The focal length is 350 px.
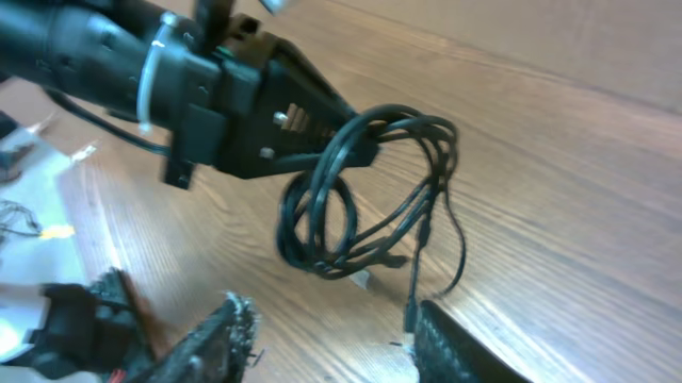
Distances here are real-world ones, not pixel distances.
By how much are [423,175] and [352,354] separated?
0.890 ft

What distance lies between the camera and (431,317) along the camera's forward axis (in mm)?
82

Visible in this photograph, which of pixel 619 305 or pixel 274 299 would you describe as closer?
pixel 619 305

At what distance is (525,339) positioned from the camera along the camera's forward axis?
0.373 meters

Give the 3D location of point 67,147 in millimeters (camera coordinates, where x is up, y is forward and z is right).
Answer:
(98, 795, -627)

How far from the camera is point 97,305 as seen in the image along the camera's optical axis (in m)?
0.416

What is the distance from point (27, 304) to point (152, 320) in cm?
18.8

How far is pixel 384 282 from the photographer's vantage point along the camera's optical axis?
0.450 meters

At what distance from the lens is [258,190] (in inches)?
23.61

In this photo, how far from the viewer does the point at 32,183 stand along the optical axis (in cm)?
81.2

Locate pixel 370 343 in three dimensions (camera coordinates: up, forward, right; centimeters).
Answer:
(-18.5, 41.4, 3.8)

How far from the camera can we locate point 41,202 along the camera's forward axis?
762 mm

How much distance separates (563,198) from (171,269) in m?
0.586

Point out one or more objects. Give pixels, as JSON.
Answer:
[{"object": "plug", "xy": [410, 312]}]

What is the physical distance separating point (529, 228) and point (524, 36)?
334mm

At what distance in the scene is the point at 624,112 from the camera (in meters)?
0.492

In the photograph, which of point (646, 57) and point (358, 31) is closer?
point (646, 57)

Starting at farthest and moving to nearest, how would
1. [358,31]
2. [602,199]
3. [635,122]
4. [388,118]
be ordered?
[358,31]
[635,122]
[602,199]
[388,118]
